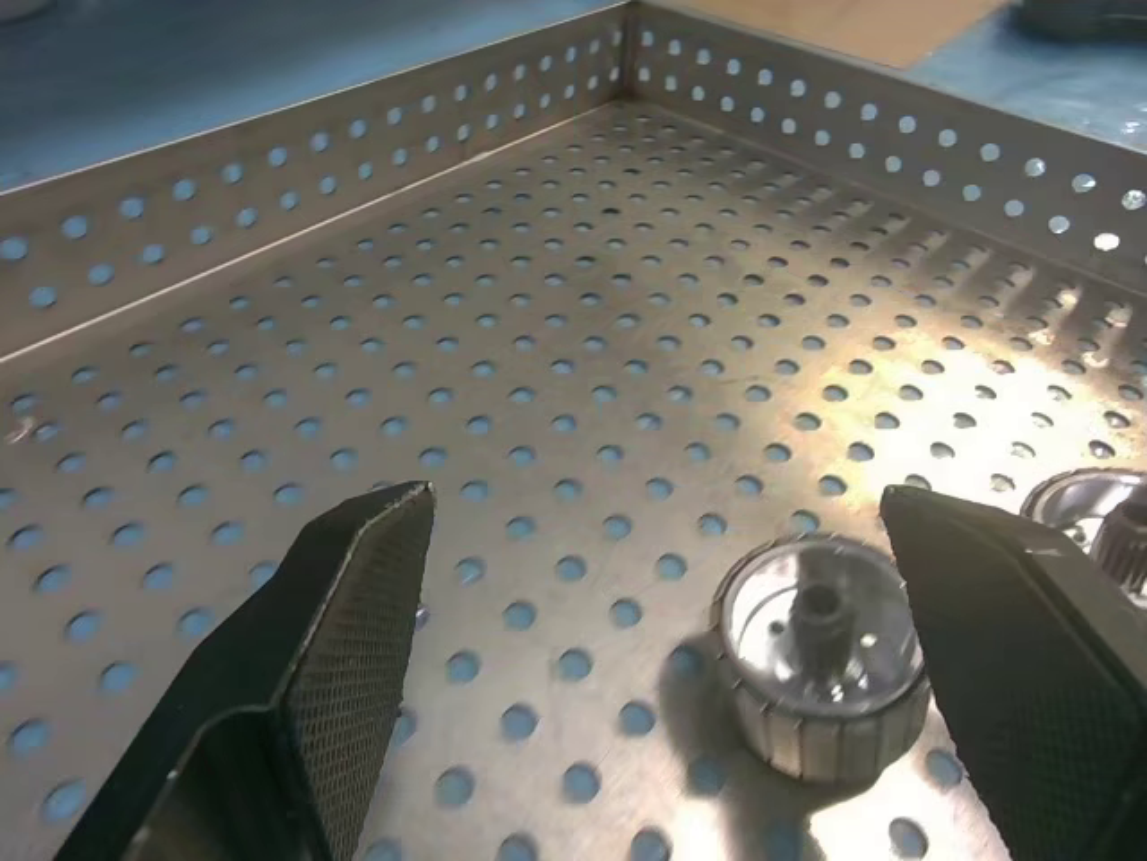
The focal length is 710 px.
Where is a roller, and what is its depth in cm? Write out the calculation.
Location: (825, 655)
Opposite edges: (787, 538), (857, 781)
Size in pixels = sqrt((857 - 787)^2 + (781 - 538)^2) = 253 px
Real size ≈ 4.3 cm
Distance from the camera = focal length * real size / size in pixels = 710 * 4.3 / 253 = 12.1 cm
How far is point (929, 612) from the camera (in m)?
0.092
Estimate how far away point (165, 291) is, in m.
0.210
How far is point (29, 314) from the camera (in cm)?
18.6
